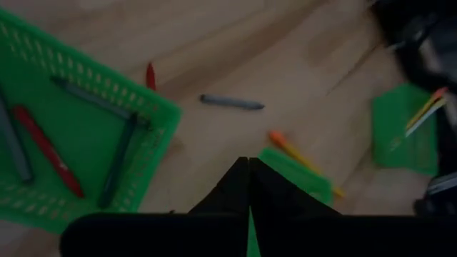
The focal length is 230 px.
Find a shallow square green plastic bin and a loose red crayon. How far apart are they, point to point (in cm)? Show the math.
Shallow square green plastic bin: pixel (78, 135), depth ≈ 20.4 cm
Loose red crayon: pixel (149, 75), depth ≈ 24.1 cm
Difference across the image ≈ 8.0 cm
Depth difference = 24.1 − 20.4 = 3.7 cm
Straight-line distance = √(difference across the image² + depth difference²) = √(8.0² + 3.7²) = 8.8 cm
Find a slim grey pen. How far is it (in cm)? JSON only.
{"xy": [231, 103], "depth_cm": 28.8}
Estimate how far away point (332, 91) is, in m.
0.387
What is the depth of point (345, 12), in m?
0.434
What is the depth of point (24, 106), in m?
0.187
